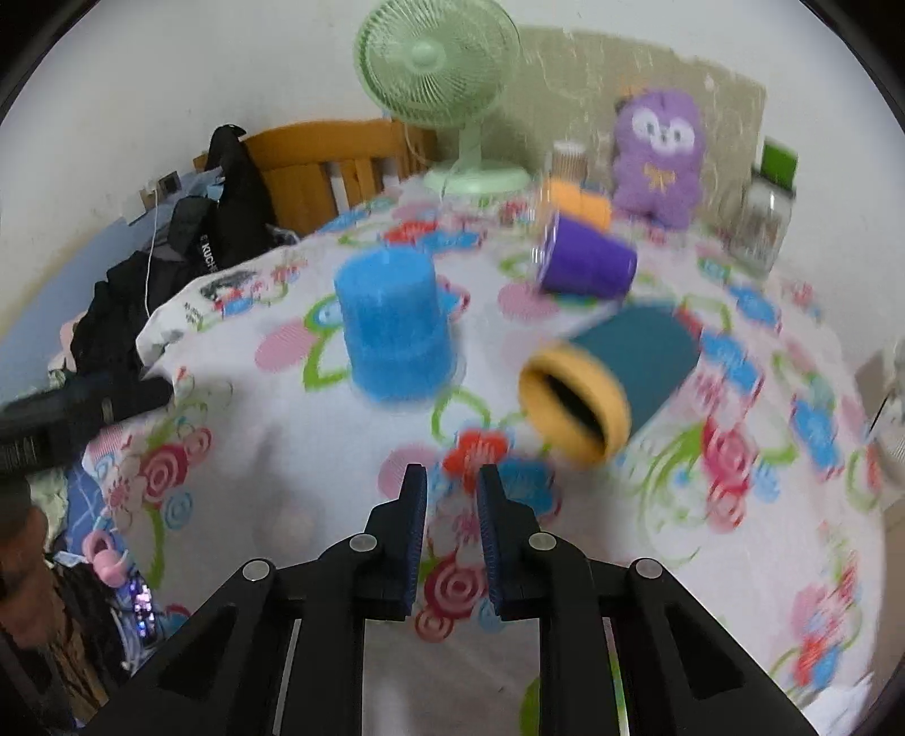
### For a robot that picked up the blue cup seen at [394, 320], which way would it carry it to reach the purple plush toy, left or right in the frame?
Right

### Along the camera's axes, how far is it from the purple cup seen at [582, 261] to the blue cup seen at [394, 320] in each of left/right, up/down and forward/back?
Left 12.5 centimetres, then down 6.0 centimetres, then back 6.7 centimetres

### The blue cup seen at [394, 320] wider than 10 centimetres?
No

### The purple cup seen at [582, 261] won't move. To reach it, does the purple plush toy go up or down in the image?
Down

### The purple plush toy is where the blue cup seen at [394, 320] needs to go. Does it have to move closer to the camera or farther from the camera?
Farther

